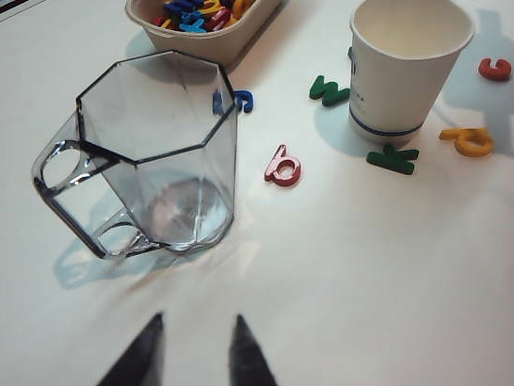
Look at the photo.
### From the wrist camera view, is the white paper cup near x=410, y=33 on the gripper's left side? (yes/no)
No.

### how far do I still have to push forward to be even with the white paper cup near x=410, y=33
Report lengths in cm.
24.2

